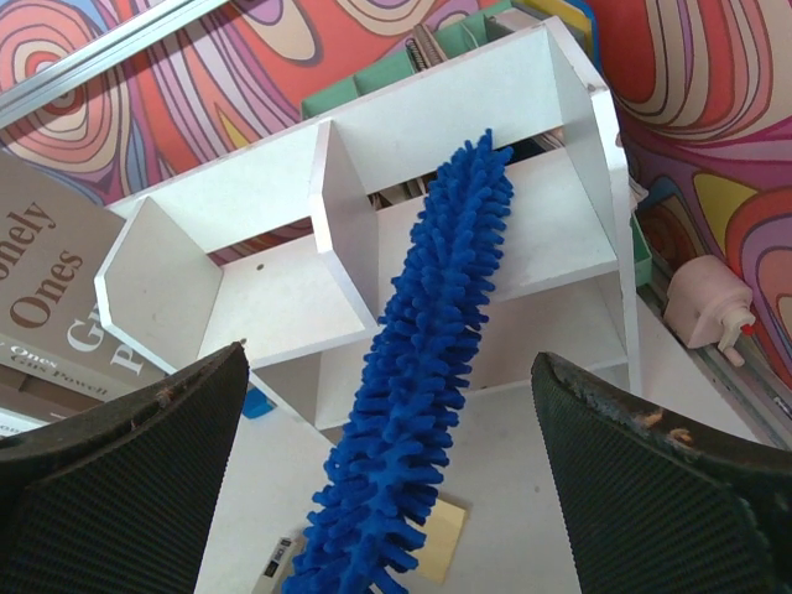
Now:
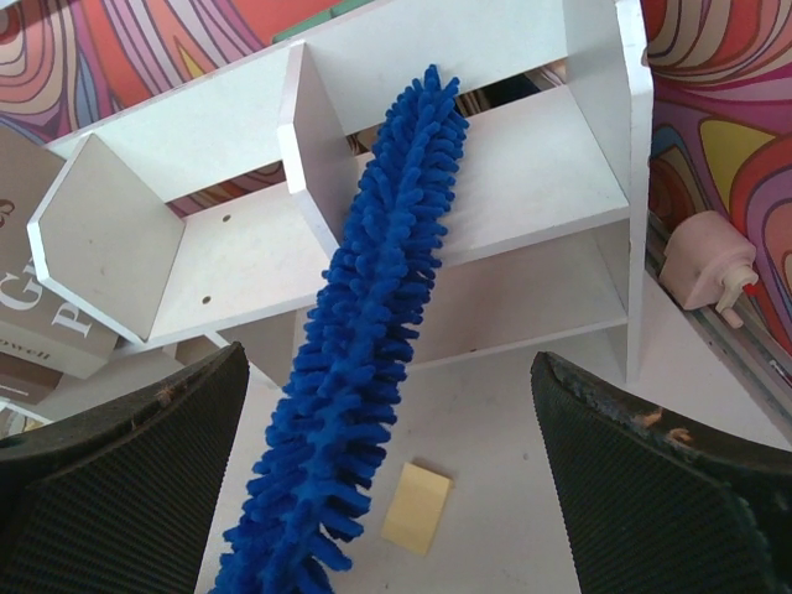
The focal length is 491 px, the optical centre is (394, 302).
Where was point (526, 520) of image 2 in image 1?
[538, 550]
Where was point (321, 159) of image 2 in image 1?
[345, 220]
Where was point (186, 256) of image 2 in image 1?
[224, 301]
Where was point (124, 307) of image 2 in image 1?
[171, 348]
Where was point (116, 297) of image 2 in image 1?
[165, 339]
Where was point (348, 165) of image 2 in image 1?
[368, 219]
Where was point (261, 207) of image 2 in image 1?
[291, 257]
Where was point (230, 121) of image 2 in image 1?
[266, 185]
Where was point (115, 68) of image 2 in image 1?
[162, 131]
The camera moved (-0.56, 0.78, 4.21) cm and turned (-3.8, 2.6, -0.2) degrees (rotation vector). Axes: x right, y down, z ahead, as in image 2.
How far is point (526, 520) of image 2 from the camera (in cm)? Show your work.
Match in image 1: (538, 550)
Lens distortion: small
Without the rotation = (538, 550) rotated by (3.8, -2.6, 0.2) degrees = (509, 508)
Disparity in x = 509 − 526 = -17 px
Pixels from centre = 509 − 394 = 115 px
Depth = (focal length × move right − pixels from centre × move ahead) / disparity = (491 × (-0.56) − 115 × 4.21) / (-17) = (-274.96 − 484.15) / (-17) = -759.11 / (-17) = 44.7 cm
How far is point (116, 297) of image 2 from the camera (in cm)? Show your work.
Match in image 1: (165, 339)
Lens distortion: small
Without the rotation = (165, 339) rotated by (3.8, -2.6, 0.2) degrees = (138, 306)
Disparity in x = 138 − 116 = 22 px
Pixels from centre = 138 − 394 = -256 px
Depth = (focal length × move right − pixels from centre × move ahead) / disparity = (491 × (-0.56) − (-256) × 4.21) / 22 = (-274.96 − (-1077.76)) / 22 = 802.8 / 22 = 36.5 cm
